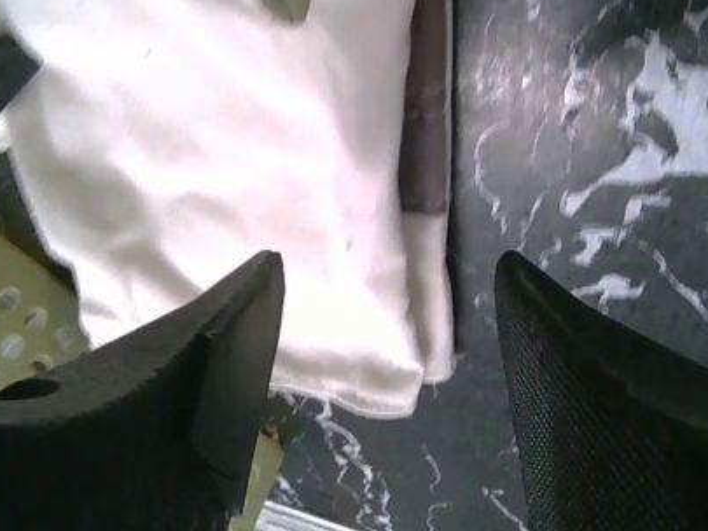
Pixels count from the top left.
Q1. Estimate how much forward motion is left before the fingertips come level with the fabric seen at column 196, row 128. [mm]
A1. 49 millimeters

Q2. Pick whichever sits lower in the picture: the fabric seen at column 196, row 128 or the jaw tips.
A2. the jaw tips

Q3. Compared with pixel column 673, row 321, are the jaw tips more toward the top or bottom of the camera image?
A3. top

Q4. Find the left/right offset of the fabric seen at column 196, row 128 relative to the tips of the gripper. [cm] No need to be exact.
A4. 5 centimeters left

